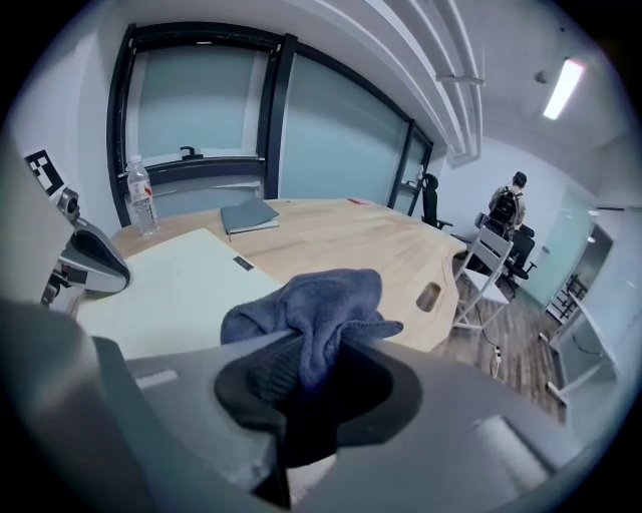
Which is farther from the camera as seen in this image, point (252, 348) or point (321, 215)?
point (321, 215)

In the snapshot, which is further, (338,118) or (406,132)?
(406,132)

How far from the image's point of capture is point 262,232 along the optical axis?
390mm

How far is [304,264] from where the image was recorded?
300 millimetres

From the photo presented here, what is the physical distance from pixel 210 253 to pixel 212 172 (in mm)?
825

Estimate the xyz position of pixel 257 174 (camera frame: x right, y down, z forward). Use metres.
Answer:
(-0.414, -0.519, 0.861)

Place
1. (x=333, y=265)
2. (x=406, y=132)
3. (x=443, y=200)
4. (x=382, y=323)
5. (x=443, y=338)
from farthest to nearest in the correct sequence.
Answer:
(x=443, y=200) > (x=406, y=132) > (x=333, y=265) > (x=443, y=338) > (x=382, y=323)

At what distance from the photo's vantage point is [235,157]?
72.7 cm

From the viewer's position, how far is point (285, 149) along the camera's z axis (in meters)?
0.893

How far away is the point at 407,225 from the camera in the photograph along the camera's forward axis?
2.203ft

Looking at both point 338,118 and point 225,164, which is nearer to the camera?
point 225,164

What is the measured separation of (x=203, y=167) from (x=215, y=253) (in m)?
0.830

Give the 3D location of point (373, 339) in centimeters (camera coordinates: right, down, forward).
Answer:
(3.3, 5.3, 8.6)

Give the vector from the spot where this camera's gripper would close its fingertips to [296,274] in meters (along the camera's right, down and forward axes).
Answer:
(-0.039, -0.020, 0.166)

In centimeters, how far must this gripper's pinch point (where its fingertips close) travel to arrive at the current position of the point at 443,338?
23.4

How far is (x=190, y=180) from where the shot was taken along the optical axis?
647mm

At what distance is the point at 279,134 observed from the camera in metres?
0.754

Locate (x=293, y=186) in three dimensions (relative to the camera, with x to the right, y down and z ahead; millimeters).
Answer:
(-214, -518, 1071)

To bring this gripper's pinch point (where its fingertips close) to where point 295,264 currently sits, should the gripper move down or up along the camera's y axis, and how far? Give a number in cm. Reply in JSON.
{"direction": "up", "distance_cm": 3.7}

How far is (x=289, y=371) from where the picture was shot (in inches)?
3.24

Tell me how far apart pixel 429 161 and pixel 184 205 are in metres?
3.310

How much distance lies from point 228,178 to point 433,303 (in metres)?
1.107

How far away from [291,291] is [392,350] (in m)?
0.077

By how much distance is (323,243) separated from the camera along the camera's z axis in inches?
15.17

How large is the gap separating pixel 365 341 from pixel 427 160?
125.11 inches

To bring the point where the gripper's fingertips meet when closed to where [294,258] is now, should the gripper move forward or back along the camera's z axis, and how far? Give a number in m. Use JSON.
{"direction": "forward", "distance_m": 0.208}

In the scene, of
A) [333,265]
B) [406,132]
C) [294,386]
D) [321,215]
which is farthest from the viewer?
[406,132]
